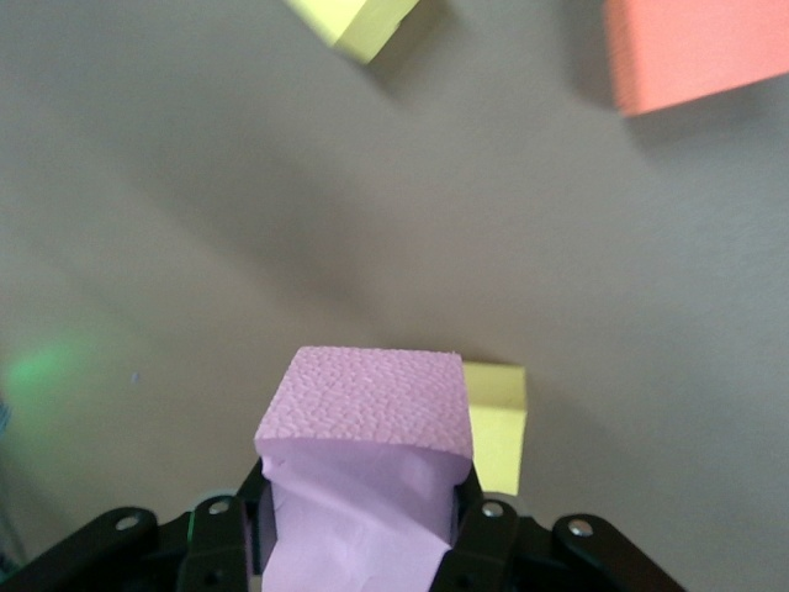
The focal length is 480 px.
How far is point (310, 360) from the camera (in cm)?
16.5
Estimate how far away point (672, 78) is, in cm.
20.7
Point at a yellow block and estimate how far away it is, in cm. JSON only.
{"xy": [497, 387], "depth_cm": 29.9}
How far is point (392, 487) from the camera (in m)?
0.13
